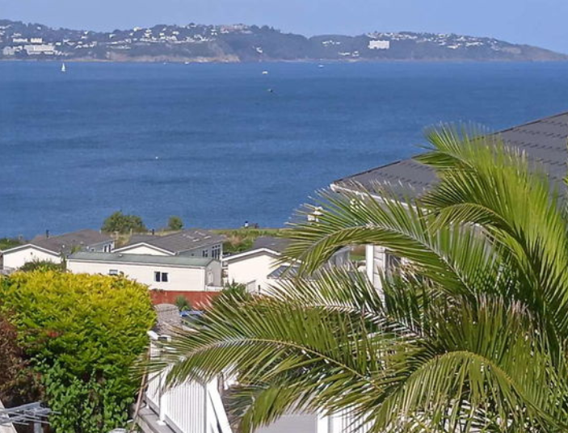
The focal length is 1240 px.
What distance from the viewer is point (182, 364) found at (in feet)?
15.2

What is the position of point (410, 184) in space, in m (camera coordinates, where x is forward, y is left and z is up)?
(8.42, -0.86, 0.22)

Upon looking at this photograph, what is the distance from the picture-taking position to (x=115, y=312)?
10.1 metres

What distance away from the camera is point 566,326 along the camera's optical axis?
15.1ft

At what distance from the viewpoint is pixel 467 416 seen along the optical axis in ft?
14.8

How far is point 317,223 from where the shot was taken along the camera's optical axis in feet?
16.0

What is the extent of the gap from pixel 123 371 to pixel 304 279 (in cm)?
531

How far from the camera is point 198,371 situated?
467 centimetres

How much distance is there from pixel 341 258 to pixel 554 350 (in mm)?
4874

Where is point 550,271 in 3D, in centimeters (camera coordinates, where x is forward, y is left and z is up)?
(461, -99, -20)

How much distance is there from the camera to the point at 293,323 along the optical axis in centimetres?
460

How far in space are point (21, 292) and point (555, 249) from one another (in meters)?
6.26

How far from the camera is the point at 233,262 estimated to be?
44.5m

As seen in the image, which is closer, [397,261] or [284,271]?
[284,271]

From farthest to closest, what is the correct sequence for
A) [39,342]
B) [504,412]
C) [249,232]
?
[249,232] → [39,342] → [504,412]

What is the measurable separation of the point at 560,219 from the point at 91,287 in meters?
6.03

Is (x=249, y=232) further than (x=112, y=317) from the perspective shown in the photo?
Yes

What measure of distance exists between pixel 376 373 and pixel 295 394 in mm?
308

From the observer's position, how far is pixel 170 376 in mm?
4517

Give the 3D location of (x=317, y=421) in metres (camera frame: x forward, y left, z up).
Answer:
(6.90, -0.19, -1.14)

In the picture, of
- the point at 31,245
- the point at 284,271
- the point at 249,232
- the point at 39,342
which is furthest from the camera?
the point at 249,232

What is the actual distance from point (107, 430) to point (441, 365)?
21.1ft

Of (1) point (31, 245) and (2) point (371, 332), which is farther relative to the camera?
(1) point (31, 245)
